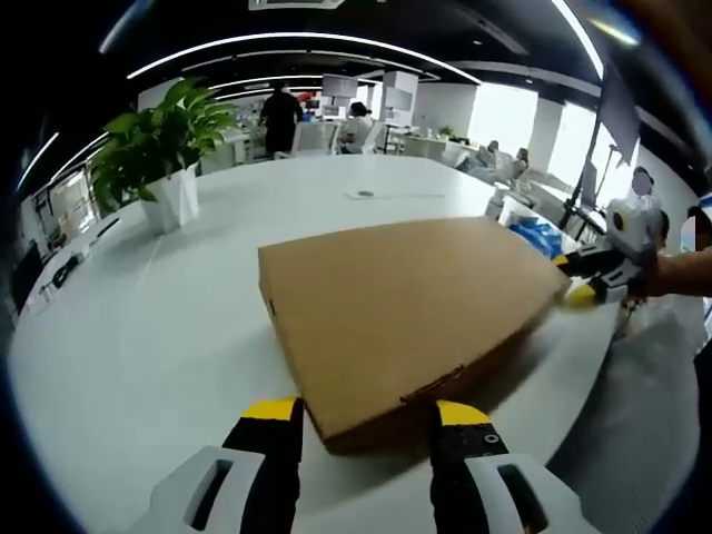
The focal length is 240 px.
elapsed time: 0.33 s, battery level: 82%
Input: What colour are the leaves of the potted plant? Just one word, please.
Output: Green
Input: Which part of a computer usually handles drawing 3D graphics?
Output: The graphics card (GPU)
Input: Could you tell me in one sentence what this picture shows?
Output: A gripper with yellow-tipped fingers is at a brown cardboard box on a white table, with a potted plant and a busy office behind it.
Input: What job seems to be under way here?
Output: Handling a cardboard box
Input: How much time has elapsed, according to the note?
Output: 0.33 s
Input: What's the depth to pixel (224, 324)?
Output: 0.228 metres.
